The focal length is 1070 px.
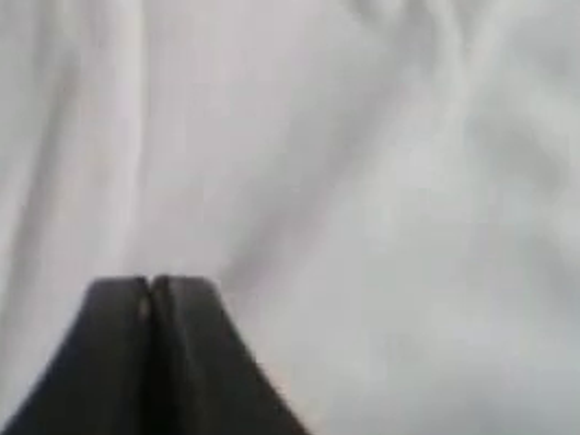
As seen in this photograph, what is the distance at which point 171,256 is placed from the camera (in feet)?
0.629

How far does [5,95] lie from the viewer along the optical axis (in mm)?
184

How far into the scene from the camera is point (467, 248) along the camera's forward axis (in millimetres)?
214

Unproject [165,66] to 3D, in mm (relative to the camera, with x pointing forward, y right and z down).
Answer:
(196, -23, -28)

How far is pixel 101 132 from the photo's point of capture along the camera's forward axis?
190mm

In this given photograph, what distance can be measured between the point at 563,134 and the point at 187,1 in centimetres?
8.0

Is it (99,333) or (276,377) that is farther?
(276,377)

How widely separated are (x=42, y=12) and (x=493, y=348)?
0.104 m

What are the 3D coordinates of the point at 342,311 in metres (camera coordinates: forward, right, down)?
(0.202, 0.009, 0.017)

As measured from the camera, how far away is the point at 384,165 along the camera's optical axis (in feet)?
0.688

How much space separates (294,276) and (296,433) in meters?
0.112

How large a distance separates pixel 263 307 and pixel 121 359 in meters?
0.101

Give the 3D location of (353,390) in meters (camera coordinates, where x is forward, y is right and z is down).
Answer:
(0.200, 0.011, 0.030)

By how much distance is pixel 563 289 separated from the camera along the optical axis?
0.218 meters

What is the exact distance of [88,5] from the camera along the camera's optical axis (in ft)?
0.633

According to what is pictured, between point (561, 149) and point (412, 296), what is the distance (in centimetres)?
4.5

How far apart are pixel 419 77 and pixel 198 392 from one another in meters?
0.133

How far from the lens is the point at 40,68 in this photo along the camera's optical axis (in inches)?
7.39

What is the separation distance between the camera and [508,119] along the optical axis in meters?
0.221

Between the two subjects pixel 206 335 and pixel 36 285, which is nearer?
pixel 206 335
